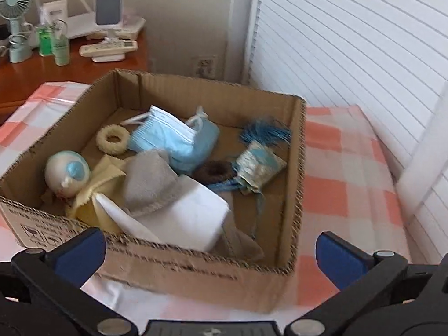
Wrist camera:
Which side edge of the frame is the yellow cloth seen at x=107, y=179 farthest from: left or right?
right
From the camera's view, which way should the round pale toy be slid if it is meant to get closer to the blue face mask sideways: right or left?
right
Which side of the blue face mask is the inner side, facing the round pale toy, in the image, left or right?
left
